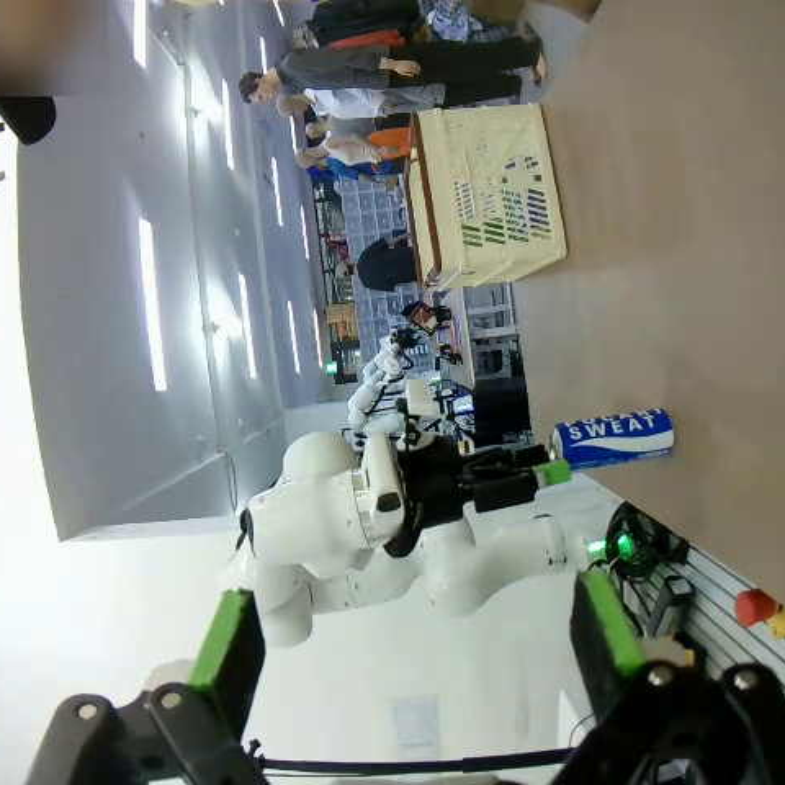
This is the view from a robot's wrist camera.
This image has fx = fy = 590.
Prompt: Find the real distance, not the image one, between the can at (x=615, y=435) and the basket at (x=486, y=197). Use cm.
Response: 42.2 centimeters

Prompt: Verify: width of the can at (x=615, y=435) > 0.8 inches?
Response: yes

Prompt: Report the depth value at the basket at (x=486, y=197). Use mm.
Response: 808 millimeters

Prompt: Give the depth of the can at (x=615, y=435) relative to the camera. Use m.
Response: 0.557 meters

